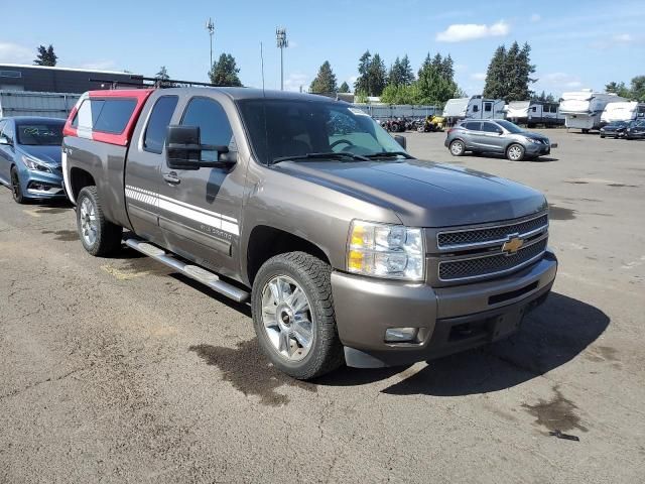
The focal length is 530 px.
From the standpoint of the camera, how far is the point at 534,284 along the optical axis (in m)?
3.53

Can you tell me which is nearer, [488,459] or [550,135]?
[488,459]

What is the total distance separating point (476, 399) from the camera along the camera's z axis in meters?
3.39

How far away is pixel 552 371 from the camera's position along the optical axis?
3.79m

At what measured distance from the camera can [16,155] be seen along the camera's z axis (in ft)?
32.2

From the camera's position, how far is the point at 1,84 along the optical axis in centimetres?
6366

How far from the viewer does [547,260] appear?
387cm

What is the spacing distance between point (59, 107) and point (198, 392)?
25510mm

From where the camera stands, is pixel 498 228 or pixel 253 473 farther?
pixel 498 228

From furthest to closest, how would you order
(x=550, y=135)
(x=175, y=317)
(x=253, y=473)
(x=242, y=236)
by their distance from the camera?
1. (x=550, y=135)
2. (x=175, y=317)
3. (x=242, y=236)
4. (x=253, y=473)

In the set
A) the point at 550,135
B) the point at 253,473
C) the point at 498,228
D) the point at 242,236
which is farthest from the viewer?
the point at 550,135

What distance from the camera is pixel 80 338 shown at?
4.16 metres

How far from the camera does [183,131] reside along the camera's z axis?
370cm

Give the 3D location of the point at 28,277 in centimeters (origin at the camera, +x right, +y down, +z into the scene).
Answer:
(-314, 38, 564)

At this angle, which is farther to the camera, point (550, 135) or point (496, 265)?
point (550, 135)

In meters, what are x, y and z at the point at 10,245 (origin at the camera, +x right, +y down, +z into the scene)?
(-4.13, 0.05, 6.98)

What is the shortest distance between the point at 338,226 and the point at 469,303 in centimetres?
88

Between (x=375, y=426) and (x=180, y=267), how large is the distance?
2.29 m

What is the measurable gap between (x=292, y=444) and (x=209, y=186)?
6.89ft

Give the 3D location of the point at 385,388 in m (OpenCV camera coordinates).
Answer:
(0.42, 0.97, 3.50)

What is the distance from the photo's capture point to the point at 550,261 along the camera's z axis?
3865mm

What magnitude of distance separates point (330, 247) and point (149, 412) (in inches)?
57.7

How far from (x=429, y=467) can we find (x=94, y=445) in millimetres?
1787
